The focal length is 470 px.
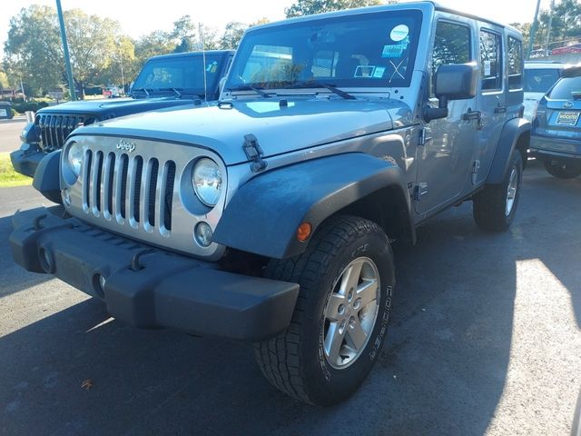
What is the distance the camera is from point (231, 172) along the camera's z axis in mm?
2027

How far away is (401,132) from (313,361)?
1572 millimetres

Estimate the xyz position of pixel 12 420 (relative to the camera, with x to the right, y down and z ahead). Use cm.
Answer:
(-139, 101, 237)

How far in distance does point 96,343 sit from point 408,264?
2681mm

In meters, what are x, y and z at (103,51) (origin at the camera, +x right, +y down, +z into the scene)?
(-21.29, -18.92, 53.84)

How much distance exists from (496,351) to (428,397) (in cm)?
69

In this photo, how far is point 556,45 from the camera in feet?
152

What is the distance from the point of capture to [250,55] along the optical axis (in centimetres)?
390

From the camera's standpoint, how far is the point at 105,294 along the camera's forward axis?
1974mm

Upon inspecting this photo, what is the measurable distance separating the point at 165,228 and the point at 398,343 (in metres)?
1.67

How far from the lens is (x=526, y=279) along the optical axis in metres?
4.00

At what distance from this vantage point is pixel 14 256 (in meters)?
2.62

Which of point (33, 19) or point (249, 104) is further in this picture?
point (33, 19)

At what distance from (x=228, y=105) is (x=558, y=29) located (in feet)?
232

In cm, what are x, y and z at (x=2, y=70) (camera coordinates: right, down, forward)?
(-4314, -2208, 7094)

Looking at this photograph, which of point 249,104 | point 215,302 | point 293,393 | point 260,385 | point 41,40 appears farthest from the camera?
point 41,40

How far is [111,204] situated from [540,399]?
2.46m

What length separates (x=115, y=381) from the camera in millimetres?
2672

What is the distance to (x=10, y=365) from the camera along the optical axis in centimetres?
283

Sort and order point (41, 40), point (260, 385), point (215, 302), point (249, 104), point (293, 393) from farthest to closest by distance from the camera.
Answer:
point (41, 40)
point (249, 104)
point (260, 385)
point (293, 393)
point (215, 302)

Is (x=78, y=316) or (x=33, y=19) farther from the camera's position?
(x=33, y=19)

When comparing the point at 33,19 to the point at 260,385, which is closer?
the point at 260,385

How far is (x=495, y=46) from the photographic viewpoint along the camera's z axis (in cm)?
442
